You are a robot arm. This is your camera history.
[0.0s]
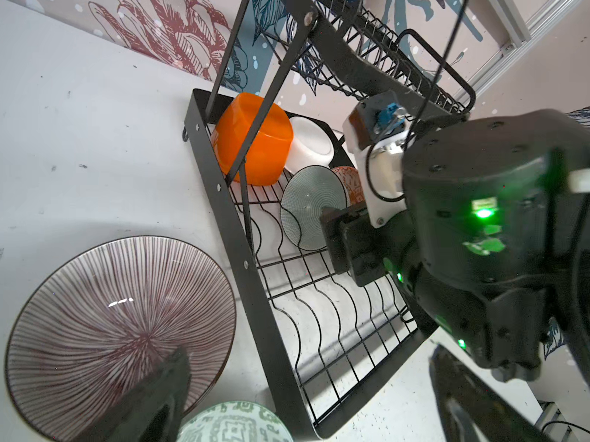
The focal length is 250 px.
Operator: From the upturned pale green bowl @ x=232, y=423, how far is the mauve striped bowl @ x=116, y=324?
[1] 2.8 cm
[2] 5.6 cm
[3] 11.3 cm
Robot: [3]
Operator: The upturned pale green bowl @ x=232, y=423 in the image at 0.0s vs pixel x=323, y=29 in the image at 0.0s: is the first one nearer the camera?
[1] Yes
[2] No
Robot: [2]
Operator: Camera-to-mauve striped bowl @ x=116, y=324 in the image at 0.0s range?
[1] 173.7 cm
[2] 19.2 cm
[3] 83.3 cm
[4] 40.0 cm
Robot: [2]
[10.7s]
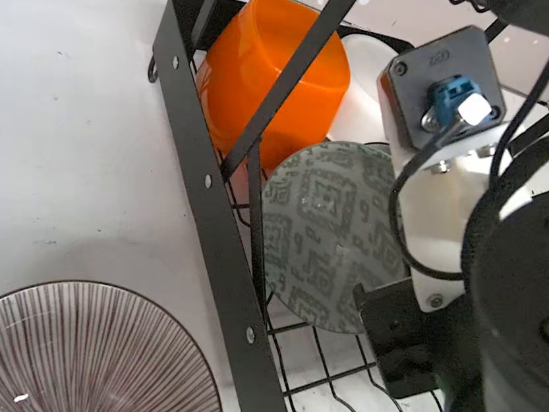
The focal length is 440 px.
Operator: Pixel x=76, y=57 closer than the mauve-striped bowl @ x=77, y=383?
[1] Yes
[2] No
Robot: [2]
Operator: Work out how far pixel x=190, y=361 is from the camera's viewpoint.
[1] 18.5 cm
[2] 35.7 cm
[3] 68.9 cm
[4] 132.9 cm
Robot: [1]
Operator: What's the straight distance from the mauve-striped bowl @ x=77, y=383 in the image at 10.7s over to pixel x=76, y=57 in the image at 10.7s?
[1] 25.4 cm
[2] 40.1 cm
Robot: [1]
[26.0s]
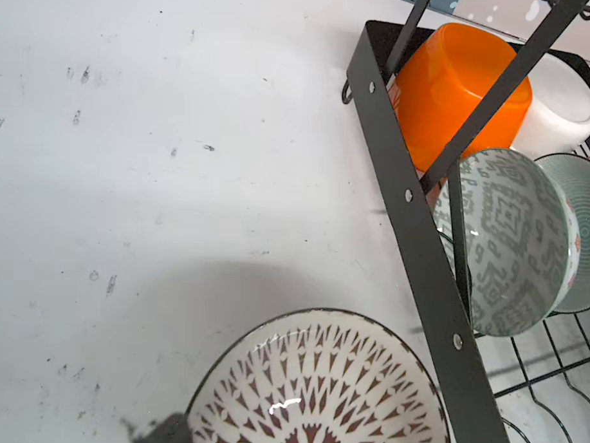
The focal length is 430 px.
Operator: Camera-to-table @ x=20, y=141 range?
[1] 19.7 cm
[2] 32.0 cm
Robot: [2]
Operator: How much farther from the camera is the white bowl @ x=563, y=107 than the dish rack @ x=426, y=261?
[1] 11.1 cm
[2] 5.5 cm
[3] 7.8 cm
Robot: [3]
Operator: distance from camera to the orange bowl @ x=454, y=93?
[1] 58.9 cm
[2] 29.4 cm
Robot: [2]
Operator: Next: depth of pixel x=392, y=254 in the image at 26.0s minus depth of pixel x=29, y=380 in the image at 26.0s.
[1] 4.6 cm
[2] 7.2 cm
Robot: [2]
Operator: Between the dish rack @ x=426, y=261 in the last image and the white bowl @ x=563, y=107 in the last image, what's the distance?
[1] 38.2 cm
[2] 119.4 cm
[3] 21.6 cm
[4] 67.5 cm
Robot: [3]
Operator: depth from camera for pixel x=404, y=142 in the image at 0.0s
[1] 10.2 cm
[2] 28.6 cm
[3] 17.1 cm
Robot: [3]
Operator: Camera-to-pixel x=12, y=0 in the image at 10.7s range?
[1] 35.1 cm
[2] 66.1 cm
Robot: [1]
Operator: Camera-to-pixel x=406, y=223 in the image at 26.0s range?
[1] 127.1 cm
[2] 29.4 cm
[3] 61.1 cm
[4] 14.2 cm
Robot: [2]
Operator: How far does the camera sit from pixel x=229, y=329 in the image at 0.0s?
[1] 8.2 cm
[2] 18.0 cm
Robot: [2]
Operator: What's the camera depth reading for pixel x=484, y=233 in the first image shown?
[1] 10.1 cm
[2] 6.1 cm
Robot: [1]
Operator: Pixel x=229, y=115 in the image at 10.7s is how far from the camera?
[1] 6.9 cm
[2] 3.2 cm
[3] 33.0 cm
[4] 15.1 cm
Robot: [3]
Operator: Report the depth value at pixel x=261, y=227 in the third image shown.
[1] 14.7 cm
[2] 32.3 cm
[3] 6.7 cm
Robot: [2]
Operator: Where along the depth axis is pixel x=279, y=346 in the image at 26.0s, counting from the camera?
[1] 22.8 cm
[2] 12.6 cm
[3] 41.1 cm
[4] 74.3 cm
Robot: [1]
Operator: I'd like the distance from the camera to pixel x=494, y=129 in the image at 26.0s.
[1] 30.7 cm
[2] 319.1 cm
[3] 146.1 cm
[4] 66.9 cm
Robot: [1]
